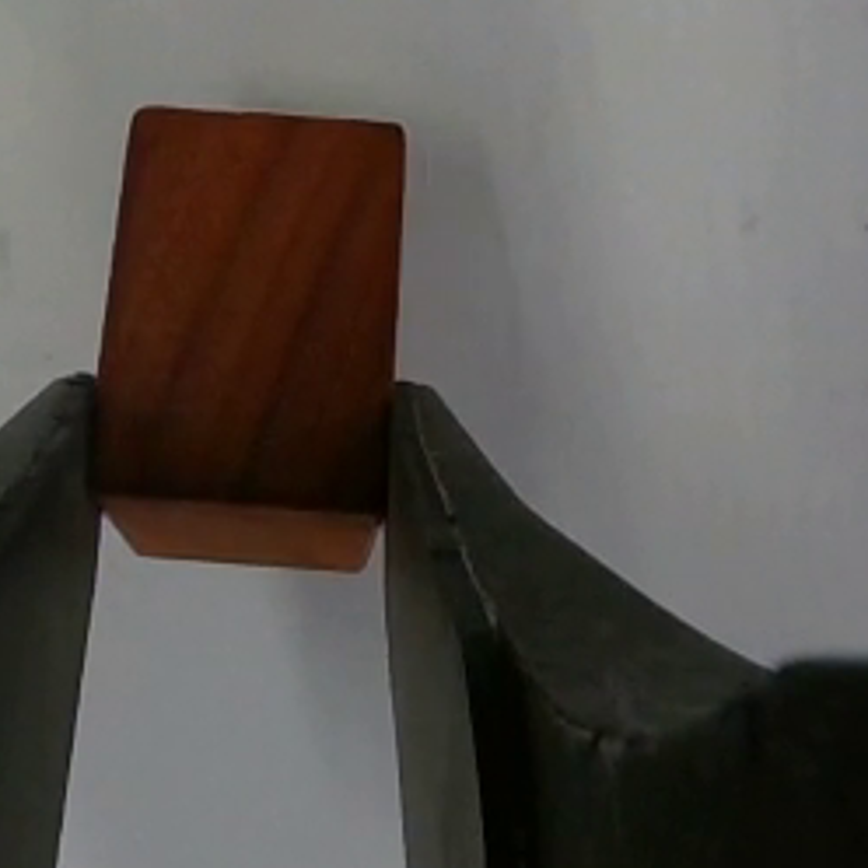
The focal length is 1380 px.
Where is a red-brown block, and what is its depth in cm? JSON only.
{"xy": [257, 285], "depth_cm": 13.9}
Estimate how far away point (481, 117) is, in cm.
17.3
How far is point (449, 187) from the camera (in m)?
0.176
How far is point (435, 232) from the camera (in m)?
0.179
